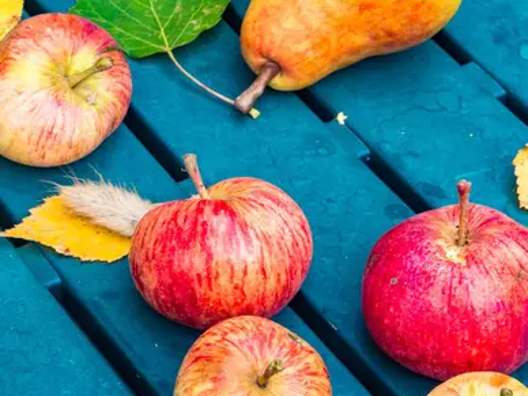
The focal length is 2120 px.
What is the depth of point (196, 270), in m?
0.746
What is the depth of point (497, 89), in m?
0.871
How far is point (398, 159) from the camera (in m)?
0.842
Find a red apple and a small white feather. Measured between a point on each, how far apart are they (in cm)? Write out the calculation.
Red apple: at (462, 291), depth ≈ 74.1 cm
Small white feather: at (106, 204), depth ≈ 79.6 cm
Gap in the image plane ≈ 13.2 cm
Depth gap = 79.6 − 74.1 = 5.5 cm
Distance = √(gap in the image plane² + depth gap²) = √(13.2² + 5.5²) = 14.3 cm
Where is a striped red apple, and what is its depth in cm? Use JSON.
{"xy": [222, 252], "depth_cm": 74.4}
